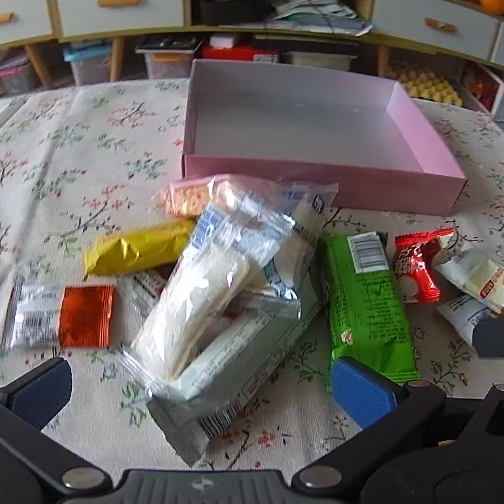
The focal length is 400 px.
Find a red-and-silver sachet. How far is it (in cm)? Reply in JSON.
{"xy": [66, 317], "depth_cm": 24.9}
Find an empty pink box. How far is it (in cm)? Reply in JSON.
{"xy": [318, 175], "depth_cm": 30.0}
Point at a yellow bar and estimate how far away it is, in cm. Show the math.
Position in the image: (140, 247)
Edge pixels: (135, 228), (145, 270)
Apparent size = sqrt((145 - 135)^2 + (270 - 228)^2) = 43 px
Physical size ≈ 2.7 cm
Depth = focal length * physical size / apparent size = 400 * 2.7 / 43 = 25.1 cm
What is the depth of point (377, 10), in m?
0.91
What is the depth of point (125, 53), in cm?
112.3
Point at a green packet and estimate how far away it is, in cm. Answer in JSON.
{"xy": [366, 299], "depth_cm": 21.9}
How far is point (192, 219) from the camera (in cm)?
27.4
